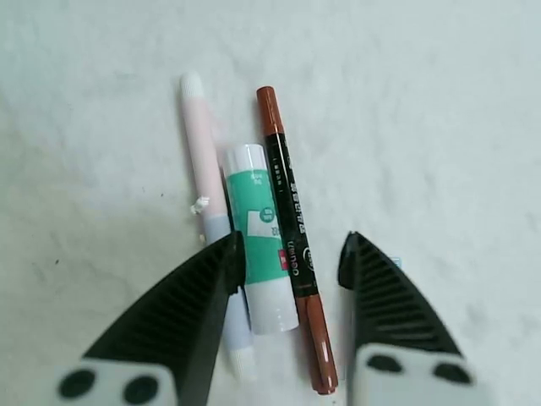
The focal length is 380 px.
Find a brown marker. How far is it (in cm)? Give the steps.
Position in the image: (287, 212)
Edges: (283, 243), (307, 238)
Apparent size = sqrt((307 - 283)**2 + (243 - 238)**2) = 25 px
Physical size ~ 1.1 cm
Distance = focal length * physical size / apparent size = 380 * 1.1 / 25 = 16.7 cm
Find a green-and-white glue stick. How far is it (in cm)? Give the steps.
Position in the image: (260, 255)
Edges: (242, 145), (276, 330)
Apparent size = sqrt((276 - 242)**2 + (330 - 145)**2) = 188 px
Physical size ~ 8.3 cm
Distance = focal length * physical size / apparent size = 380 * 8.3 / 188 = 16.8 cm
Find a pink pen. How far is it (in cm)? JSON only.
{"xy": [199, 169], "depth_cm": 18.3}
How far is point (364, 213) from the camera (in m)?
0.186
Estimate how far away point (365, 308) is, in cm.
9.7
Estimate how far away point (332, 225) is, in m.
0.184
